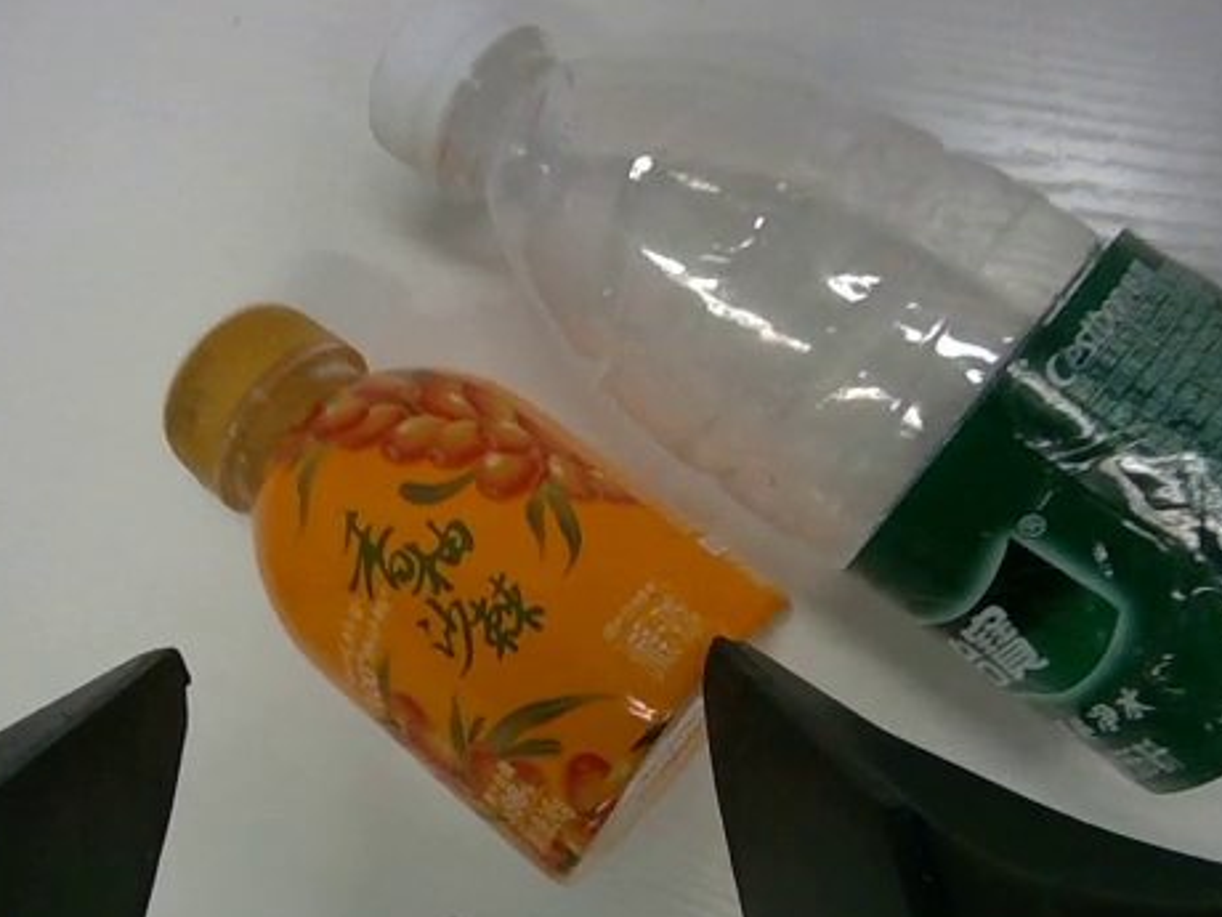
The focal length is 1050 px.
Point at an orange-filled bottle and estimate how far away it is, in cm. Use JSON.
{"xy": [476, 580], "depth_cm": 15.7}
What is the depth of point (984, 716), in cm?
19.2
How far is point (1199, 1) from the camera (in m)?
0.18
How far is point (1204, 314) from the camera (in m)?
0.13
